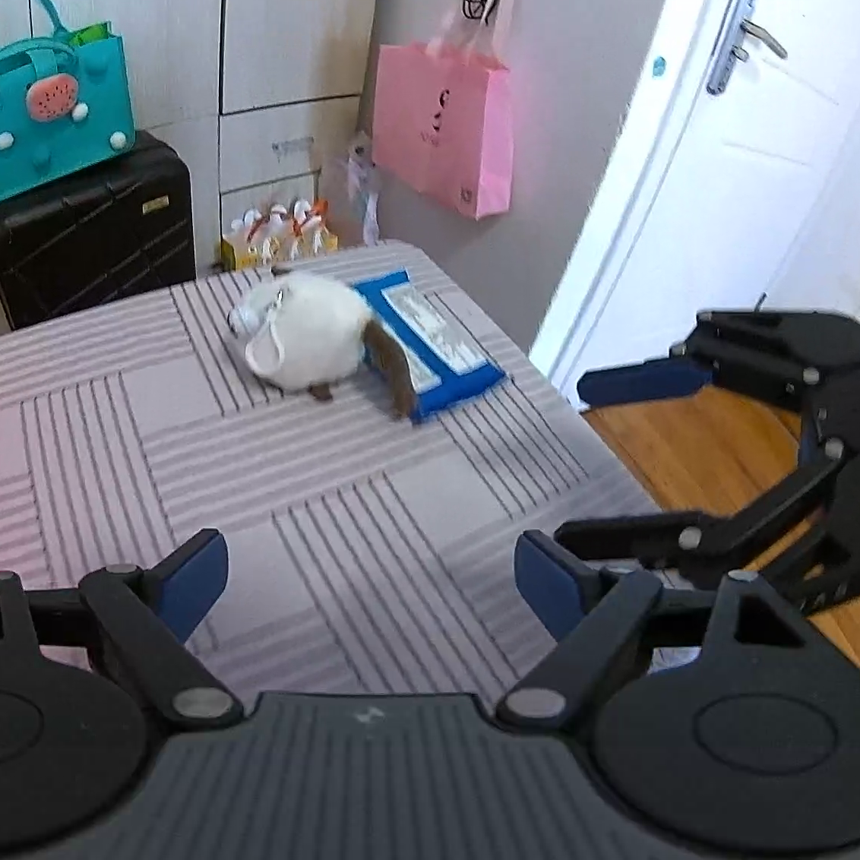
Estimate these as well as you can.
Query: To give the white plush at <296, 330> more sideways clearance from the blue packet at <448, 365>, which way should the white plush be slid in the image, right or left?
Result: left
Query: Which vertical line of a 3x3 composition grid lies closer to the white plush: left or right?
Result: left
